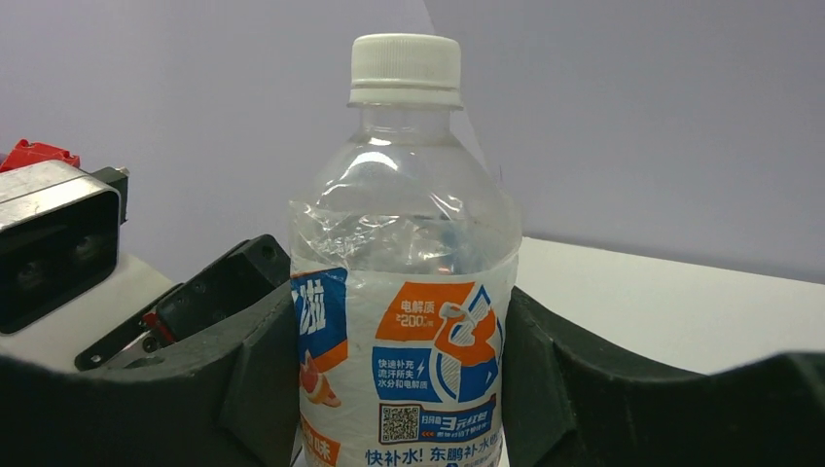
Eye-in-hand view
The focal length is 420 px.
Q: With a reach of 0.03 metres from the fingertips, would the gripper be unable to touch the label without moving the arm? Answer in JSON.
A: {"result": true}
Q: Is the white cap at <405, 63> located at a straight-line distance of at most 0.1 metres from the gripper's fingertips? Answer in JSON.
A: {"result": true}
